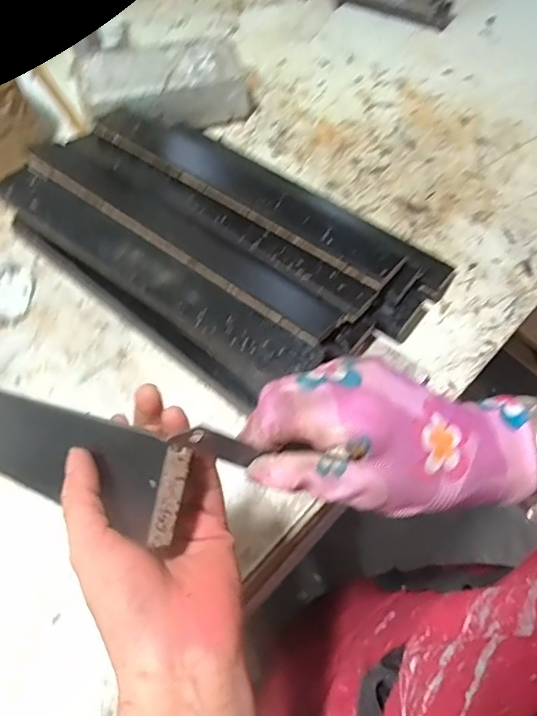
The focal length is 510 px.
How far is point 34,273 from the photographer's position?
56.8 centimetres

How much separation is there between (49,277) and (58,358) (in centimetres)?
10.5

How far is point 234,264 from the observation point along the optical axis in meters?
0.499

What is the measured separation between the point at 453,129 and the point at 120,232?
0.460 metres

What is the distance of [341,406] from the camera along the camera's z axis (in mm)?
223

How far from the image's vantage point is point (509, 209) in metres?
0.610

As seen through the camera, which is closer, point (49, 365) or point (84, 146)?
point (49, 365)

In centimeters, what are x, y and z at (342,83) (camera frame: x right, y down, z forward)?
(10.7, -39.7, 74.4)

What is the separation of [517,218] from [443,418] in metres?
0.457

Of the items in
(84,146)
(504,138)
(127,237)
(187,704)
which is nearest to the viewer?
(187,704)

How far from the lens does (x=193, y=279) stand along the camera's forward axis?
484mm

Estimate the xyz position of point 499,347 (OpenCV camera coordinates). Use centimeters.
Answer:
(23.4, -1.1, 52.2)

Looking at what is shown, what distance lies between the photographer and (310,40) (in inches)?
31.20

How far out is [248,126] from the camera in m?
0.703

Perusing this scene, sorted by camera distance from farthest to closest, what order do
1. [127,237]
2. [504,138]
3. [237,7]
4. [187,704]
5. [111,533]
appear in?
[237,7]
[504,138]
[127,237]
[111,533]
[187,704]

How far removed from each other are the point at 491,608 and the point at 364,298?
0.316 metres

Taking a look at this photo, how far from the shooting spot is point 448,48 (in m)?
0.787

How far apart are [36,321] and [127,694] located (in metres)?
0.416

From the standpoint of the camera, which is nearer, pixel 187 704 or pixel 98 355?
pixel 187 704

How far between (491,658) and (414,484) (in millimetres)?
74

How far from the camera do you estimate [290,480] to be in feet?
0.795

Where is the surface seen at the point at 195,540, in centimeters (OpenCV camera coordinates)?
(-3.8, 9.4, 26.6)

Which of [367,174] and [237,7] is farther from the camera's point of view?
[237,7]
